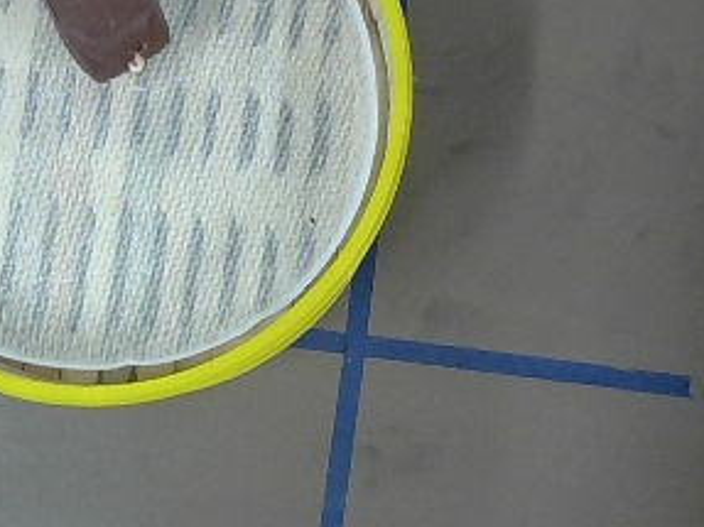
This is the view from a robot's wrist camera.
- camera-to-pixel 163,23 distance: 40 cm
- closest between pixel 79,82 and pixel 413,42: pixel 79,82
- measured depth of pixel 496,256: 52 cm
- pixel 538,15 vs pixel 327,62 depth delta: 10 cm
